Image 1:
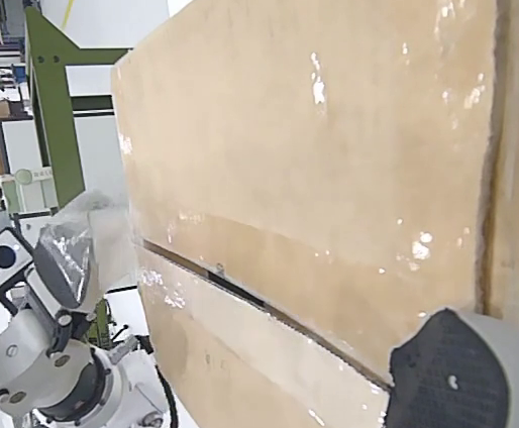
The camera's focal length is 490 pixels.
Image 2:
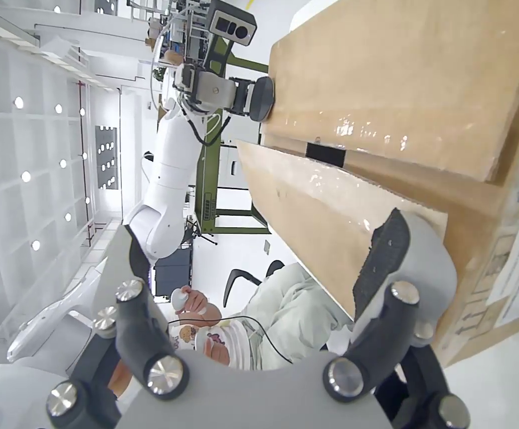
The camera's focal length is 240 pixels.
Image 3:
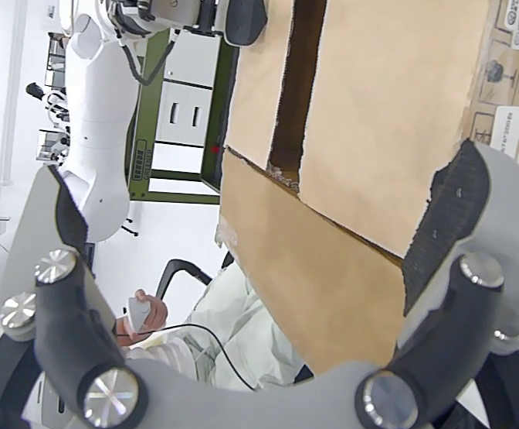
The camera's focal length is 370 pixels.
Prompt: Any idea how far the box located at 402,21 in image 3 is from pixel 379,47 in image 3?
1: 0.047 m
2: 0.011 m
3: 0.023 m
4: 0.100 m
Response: 3

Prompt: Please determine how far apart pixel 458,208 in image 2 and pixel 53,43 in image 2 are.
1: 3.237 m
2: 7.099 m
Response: 2

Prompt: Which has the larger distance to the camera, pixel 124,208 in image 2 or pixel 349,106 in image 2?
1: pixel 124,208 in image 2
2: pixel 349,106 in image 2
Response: 1

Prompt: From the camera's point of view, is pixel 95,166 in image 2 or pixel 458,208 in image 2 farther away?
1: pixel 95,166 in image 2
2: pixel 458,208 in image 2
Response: 1

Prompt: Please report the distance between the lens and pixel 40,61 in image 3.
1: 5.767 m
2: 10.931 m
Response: 1

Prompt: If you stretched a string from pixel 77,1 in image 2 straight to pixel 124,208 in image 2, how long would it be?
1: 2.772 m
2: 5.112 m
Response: 2

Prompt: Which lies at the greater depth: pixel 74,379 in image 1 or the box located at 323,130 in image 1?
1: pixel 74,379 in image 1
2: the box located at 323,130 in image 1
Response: 1

